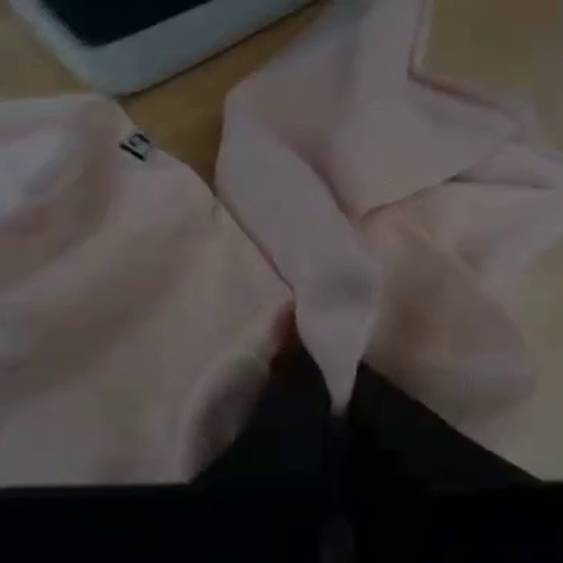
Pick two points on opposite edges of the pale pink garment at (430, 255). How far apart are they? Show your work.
Actual span ~ 10.6 cm
Edges: (288, 48), (524, 391)
Span in pixels = sqrt((524 - 288)**2 + (391 - 48)**2) = 416 px
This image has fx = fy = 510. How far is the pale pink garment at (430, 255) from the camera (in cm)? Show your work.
Depth = focal length * actual span / span in pixels = 510 * 10.6 / 416 = 13.0 cm
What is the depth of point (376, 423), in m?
0.07
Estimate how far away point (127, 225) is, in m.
0.11
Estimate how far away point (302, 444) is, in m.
0.07
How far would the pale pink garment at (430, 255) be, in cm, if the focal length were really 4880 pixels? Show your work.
Depth = focal length * actual span / span in pixels = 4880 * 10.6 / 416 = 124.3 cm
